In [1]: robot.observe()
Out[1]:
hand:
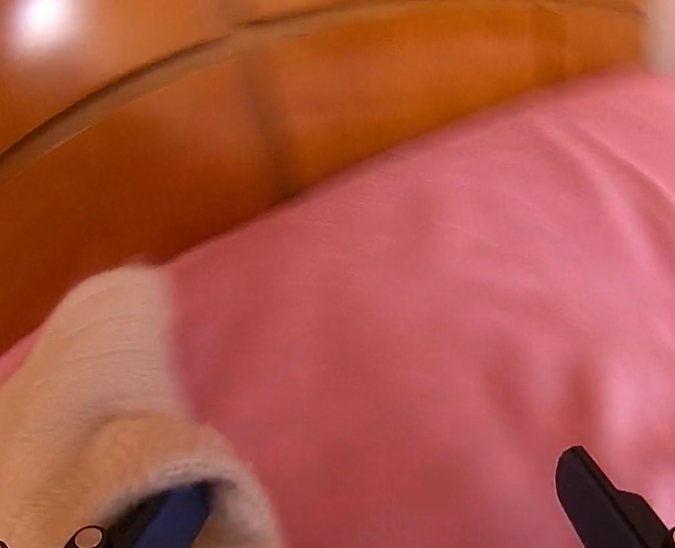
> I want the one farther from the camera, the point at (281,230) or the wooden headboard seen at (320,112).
The wooden headboard seen at (320,112).
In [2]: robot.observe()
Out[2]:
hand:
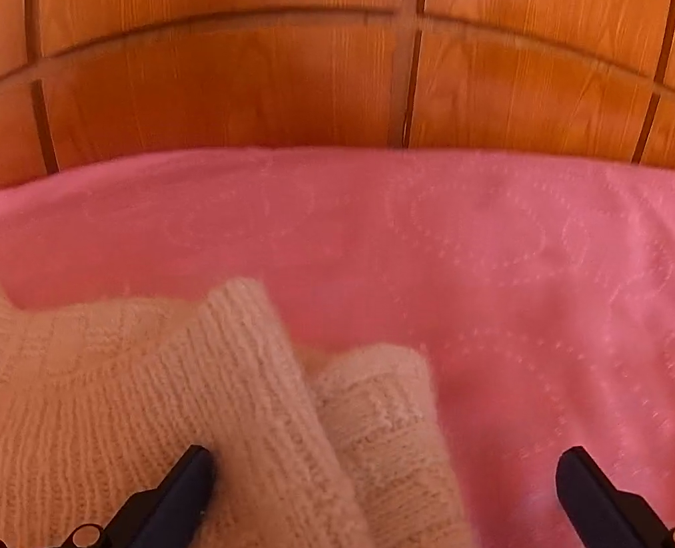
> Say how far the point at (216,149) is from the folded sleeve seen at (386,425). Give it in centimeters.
36.6 cm.
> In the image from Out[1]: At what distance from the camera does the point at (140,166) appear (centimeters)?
29.2 cm.
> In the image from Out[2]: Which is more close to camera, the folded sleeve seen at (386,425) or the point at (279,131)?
The folded sleeve seen at (386,425).
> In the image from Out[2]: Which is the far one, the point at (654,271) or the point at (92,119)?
The point at (92,119).
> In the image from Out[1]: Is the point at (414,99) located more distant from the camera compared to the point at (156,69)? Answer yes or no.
Yes.
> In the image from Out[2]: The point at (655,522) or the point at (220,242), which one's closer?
The point at (655,522).
